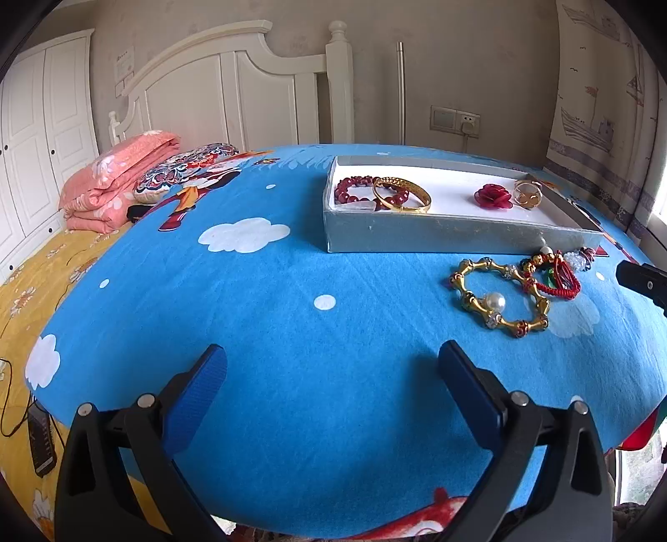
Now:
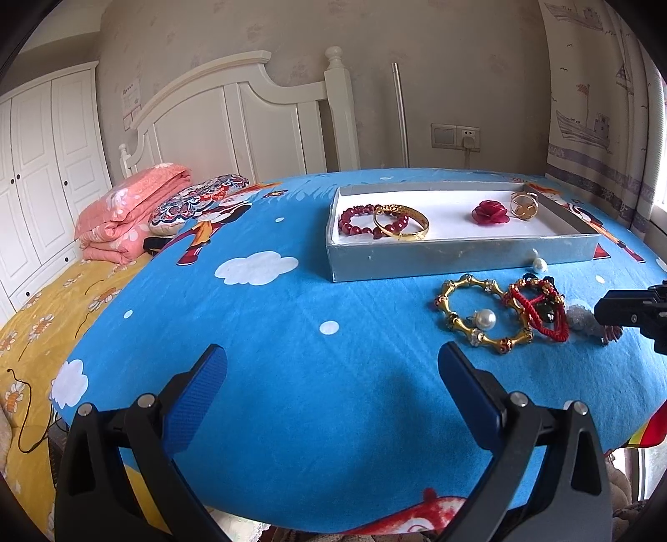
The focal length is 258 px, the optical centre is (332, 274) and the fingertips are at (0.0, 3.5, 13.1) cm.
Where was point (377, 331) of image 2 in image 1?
[378, 308]
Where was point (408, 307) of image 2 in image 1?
[412, 284]
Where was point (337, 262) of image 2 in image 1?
[334, 230]
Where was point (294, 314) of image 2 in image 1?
[285, 285]
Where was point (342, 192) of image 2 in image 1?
[339, 161]
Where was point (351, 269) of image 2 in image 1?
[349, 239]
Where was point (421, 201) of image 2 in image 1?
[423, 178]
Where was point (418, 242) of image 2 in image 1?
[422, 215]
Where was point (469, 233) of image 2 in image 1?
[472, 214]
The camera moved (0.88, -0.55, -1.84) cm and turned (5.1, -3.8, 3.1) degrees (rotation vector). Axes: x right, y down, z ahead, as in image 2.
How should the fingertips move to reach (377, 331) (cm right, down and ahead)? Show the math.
In image 1: (378, 308)
Lens distortion: small
With the camera's turn undone = (378, 308) rotated by (-5.1, 3.8, -3.1) degrees = (399, 329)
Parallax in x = 399 - 377 = 22 px
Pixels from centre = 399 - 332 = 67 px
Depth = (focal length × move right - pixels from centre × move ahead) / parallax = (258 × 0.88 - 67 × (-1.84)) / 22 = (227.04 - (-123.28)) / 22 = 350.32 / 22 = 15.9 cm
Right of the camera = (x - centre x) × depth / focal length = (377 - 332) × 15.9 / 258 = 2.8 cm
Down from the camera = (y - centre y) × depth / focal length = (331 - 274) × 15.9 / 258 = 3.5 cm
Offset = (right, down, depth) - fingertips = (2.8, 3.5, 15.9) - (0.0, 3.5, 13.1) = (2.8, 0.0, 2.8) cm
Would closing now pinch that exact spot? no
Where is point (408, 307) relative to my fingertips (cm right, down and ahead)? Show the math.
In image 1: (412, 284)
Lens distortion: small
With the camera's turn undone = (412, 284) rotated by (-5.1, 3.8, -3.1) degrees = (433, 303)
Parallax in x = 433 - 408 = 25 px
Pixels from centre = 433 - 332 = 101 px
Depth = (focal length × move right - pixels from centre × move ahead) / parallax = (258 × 0.88 - 101 × (-1.84)) / 25 = (227.04 - (-185.84)) / 25 = 412.88 / 25 = 16.5 cm
Right of the camera ≈ 5.1 cm
Down from the camera ≈ 2.2 cm
Offset = (right, down, depth) - fingertips = (5.1, 2.2, 16.5) - (0.0, 3.5, 13.1) = (5.1, -1.3, 3.4) cm
Would closing now pinch that exact spot? no
